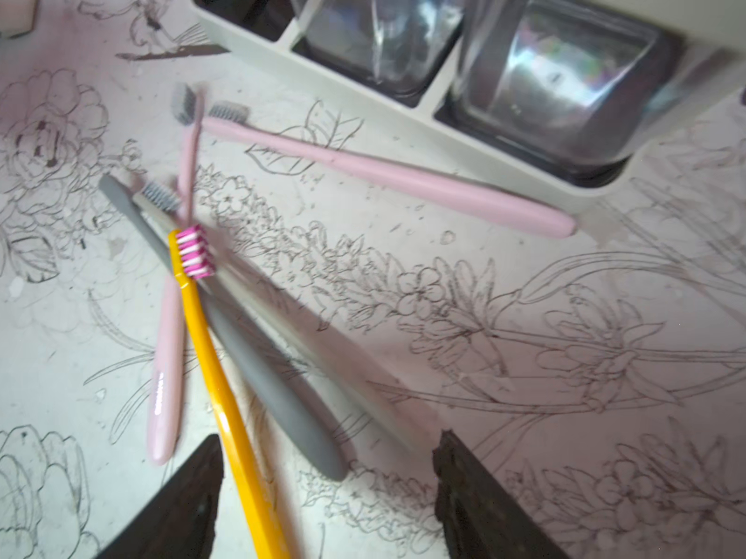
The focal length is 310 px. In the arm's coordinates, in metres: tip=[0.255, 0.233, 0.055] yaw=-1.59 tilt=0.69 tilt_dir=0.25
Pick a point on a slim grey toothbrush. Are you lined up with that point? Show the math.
Slim grey toothbrush: at (300, 424)
Where the gripper would land if lowered vertically: (352, 418)
Offset right in the picture: about -0.021 m
Offset up in the picture: about -0.001 m
Picture right, in the arm's axes = (cos(yaw), sin(yaw)) = (cos(-1.59), sin(-1.59)) = (-0.019, -1.000)
Picture up, in the arm's axes = (-sin(yaw), cos(yaw)) = (1.000, -0.019)
Move = offset right * picture right + offset up * picture up = -0.021 * (-0.019, -1.000) + (-0.001) * (1.000, -0.019) = (-0.001, 0.021) m
Goal = tip + move = (0.255, 0.233) + (-0.001, 0.021) = (0.254, 0.254) m
Distance to move = sqrt((-0.001)^2 + 0.021^2) = 0.021 m
Lined up (within 0.02 m)? 0.021 >= 0.02, so no
